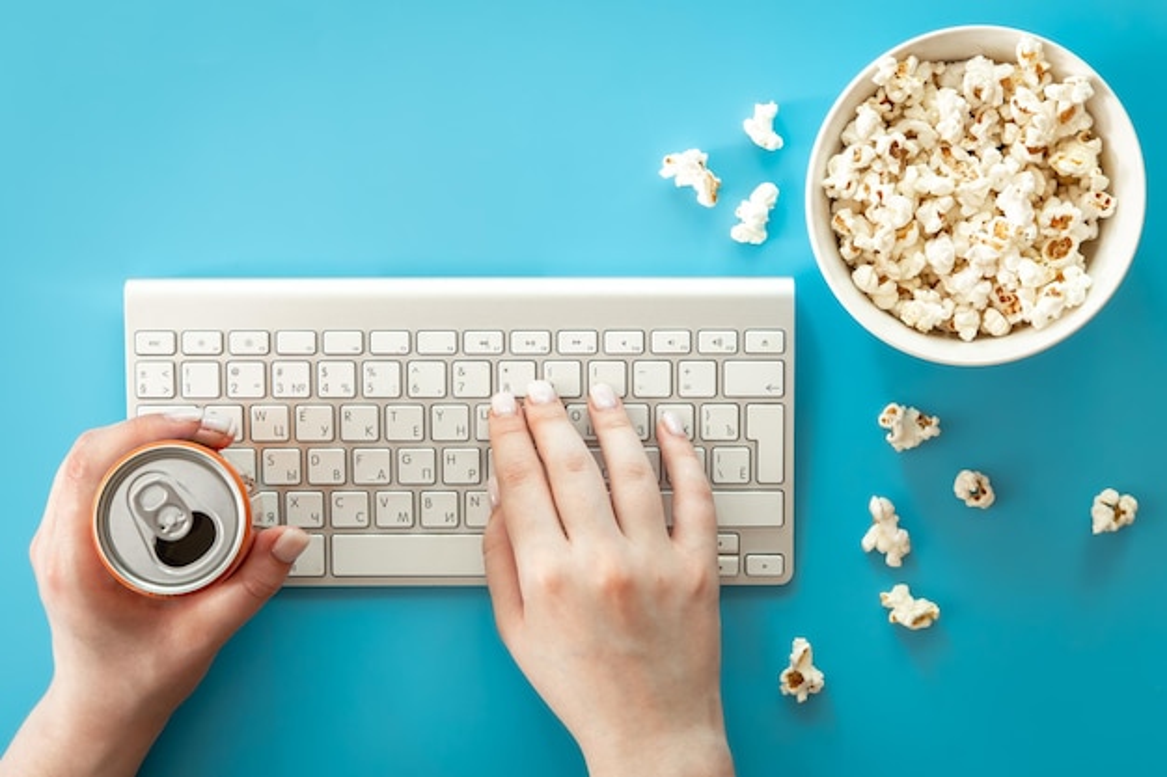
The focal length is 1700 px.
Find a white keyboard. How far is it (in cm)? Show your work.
Position in the image: (433, 379)
Edges: (131, 390), (791, 407)
Size in pixels = sqrt((791 - 131)^2 + (407 - 390)^2) = 660 px
Real size: about 28.4 cm
Depth = focal length * real size / size in pixels = 1700 * 28.4 / 660 = 73.2 cm
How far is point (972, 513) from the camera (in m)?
0.755
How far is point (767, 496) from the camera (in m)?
0.736
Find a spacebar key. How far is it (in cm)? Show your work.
Position in the image: (407, 556)
Edges: (332, 556), (481, 556)
Size in pixels = 481 - 332 = 149 px
Real size: about 6.5 cm
Depth = focal length * real size / size in pixels = 1700 * 6.5 / 149 = 74.2 cm
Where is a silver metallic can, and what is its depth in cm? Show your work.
Position in the image: (172, 518)
Edges: (96, 543), (248, 494)
Size in pixels = sqrt((248 - 96)^2 + (543 - 494)^2) = 160 px
Real size: about 6.3 cm
Depth = focal length * real size / size in pixels = 1700 * 6.3 / 160 = 66.9 cm
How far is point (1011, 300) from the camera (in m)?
0.697
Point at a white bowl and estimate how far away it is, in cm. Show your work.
Position in the image: (1097, 250)
Edges: (821, 269), (1138, 142)
Size in pixels = sqrt((1138 - 821)^2 + (269 - 142)^2) = 341 px
Real size: about 13.9 cm
Depth = focal length * real size / size in pixels = 1700 * 13.9 / 341 = 69.3 cm
